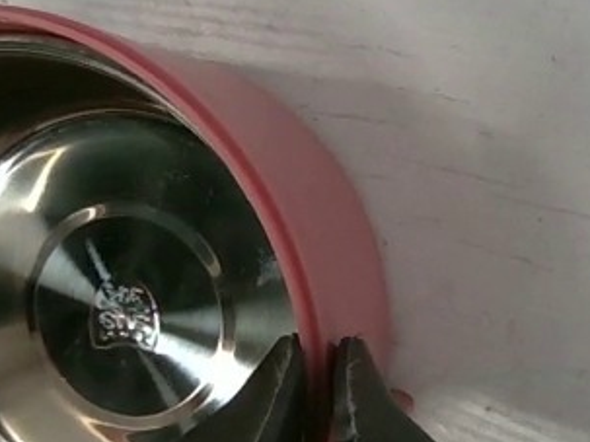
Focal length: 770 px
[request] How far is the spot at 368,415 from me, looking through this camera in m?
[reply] 0.106 m
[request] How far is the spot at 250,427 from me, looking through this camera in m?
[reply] 0.109 m
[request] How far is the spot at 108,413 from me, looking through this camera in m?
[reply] 0.225 m
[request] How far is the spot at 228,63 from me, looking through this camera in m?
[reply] 0.211 m
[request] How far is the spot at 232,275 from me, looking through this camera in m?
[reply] 0.201 m
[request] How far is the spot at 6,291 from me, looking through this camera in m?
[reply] 0.226 m
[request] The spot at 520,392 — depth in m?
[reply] 0.183 m
